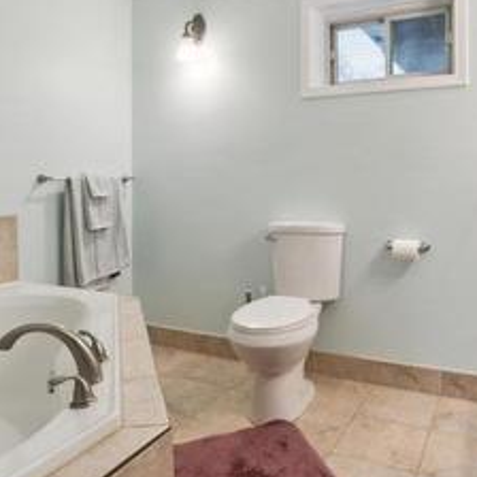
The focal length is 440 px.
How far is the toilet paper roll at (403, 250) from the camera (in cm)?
210.5
